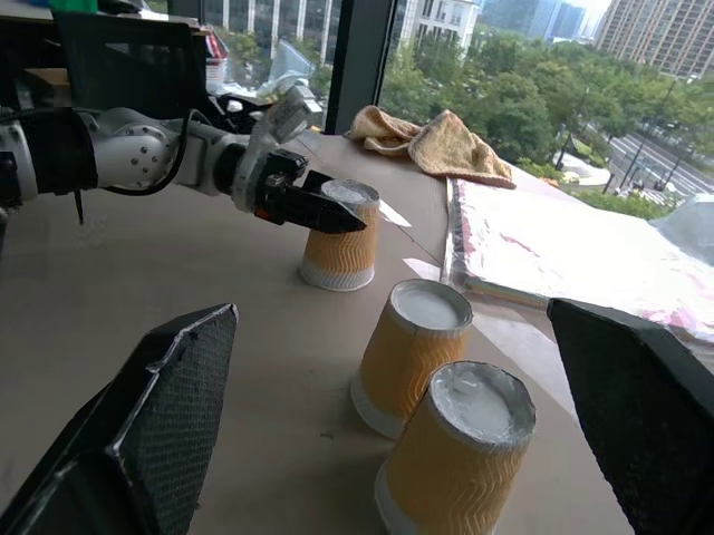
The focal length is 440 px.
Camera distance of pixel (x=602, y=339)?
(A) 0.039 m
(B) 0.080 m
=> (B)
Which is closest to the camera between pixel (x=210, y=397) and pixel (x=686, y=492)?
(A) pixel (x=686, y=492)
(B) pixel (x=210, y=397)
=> (A)
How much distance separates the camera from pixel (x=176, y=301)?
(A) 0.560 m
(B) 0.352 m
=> (B)
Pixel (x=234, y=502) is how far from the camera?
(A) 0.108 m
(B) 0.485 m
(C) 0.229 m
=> (C)
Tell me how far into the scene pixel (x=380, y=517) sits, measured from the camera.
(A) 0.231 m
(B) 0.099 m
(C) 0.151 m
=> (A)
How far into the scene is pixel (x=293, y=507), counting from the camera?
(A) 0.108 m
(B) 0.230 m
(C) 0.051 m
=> (B)
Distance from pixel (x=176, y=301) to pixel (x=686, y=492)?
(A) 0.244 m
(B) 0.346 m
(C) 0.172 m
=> (B)
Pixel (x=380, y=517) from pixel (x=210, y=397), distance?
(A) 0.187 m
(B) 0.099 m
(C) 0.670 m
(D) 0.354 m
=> (A)
